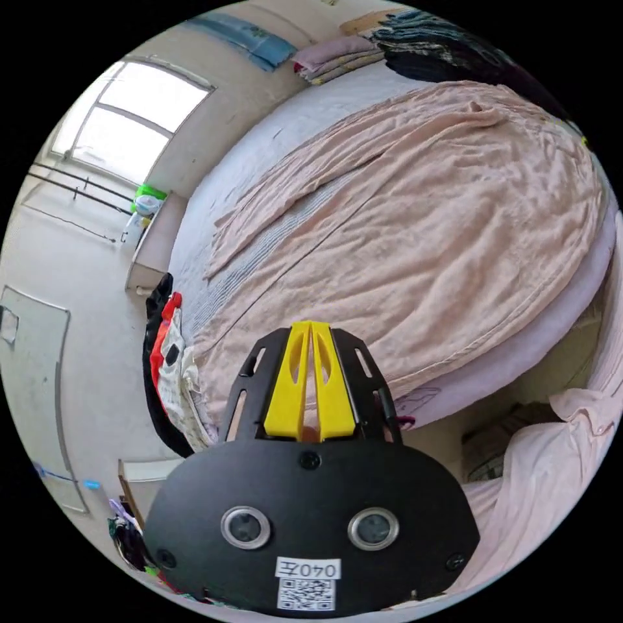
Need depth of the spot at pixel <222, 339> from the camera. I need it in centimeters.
Maybe 31.7 cm.
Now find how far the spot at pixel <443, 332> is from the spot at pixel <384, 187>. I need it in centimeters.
approx 19.7 cm
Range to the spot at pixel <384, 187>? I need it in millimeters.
197 mm.
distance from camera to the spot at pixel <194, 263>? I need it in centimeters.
Its depth is about 60.4 cm.
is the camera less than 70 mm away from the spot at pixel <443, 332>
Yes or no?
no
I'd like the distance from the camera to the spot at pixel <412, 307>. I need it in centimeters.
Around 15.8 cm.
